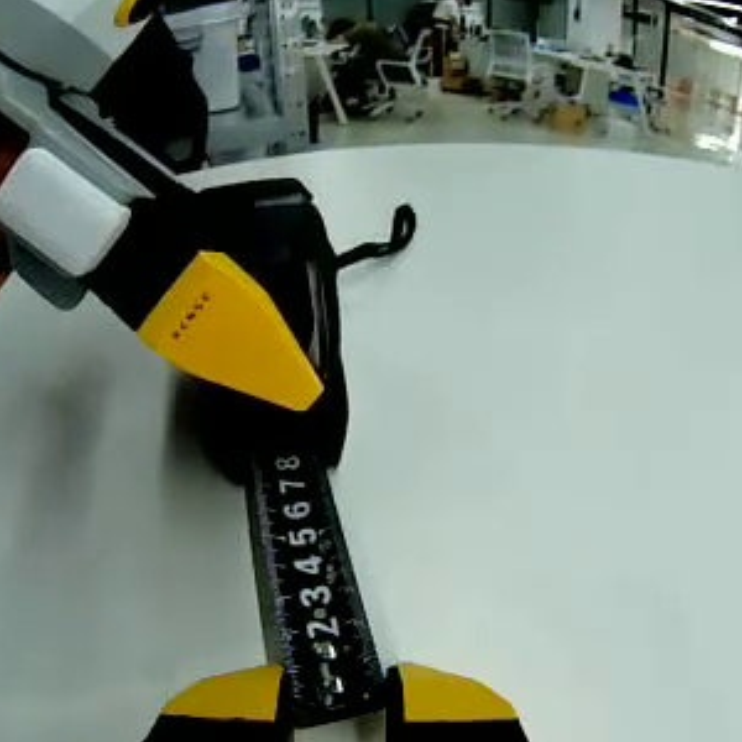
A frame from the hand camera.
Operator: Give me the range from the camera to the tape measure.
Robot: The tape measure appears at a camera distance of 11.8 cm.
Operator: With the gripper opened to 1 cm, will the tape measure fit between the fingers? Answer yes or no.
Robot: No.
